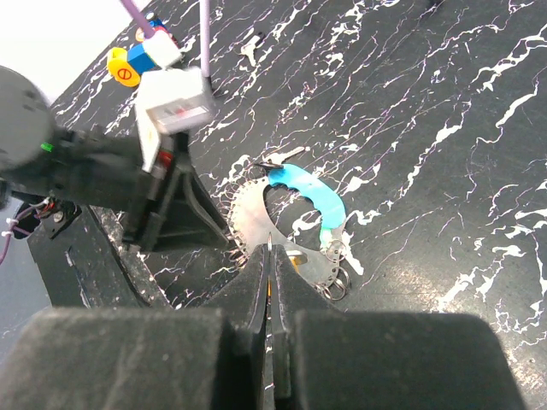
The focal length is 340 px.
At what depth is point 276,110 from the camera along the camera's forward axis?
1.526ft

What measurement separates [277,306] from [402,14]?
1.615 feet

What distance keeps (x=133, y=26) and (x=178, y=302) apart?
63.8 cm

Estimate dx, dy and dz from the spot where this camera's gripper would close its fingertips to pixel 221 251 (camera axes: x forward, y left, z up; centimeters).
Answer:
(26.1, 6.2, -3.3)

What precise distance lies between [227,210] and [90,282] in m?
0.238

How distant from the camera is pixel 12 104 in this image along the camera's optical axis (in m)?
0.210

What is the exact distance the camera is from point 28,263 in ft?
1.813

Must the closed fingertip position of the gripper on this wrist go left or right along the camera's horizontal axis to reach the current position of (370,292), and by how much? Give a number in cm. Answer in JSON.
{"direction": "right", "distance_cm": 9.5}

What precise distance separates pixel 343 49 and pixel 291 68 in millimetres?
76

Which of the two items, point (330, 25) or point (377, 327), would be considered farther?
point (330, 25)

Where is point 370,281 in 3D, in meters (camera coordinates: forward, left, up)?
(0.328, -0.095, -0.072)

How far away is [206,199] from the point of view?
0.329m

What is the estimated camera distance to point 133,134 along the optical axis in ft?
1.889

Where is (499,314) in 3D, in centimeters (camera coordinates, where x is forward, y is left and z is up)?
(27.6, -18.8, -8.9)

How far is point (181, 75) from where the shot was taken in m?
0.222

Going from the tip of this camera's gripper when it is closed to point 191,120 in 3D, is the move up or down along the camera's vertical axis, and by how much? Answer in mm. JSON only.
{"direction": "up", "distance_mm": 80}

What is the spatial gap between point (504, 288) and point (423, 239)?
7.6cm

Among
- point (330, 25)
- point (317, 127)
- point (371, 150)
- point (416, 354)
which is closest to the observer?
point (416, 354)

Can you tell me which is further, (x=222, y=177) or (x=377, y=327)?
(x=222, y=177)

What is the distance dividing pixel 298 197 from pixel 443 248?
162 mm

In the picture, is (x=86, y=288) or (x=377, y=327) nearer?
(x=377, y=327)

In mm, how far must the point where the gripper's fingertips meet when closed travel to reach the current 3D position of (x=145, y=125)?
137

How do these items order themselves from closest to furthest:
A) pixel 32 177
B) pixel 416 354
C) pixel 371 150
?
pixel 416 354
pixel 32 177
pixel 371 150

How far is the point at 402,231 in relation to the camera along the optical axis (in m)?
0.334

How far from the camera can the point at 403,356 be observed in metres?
0.031

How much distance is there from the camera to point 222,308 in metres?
0.078

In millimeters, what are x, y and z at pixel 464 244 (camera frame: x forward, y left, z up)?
(307, -176, -34)
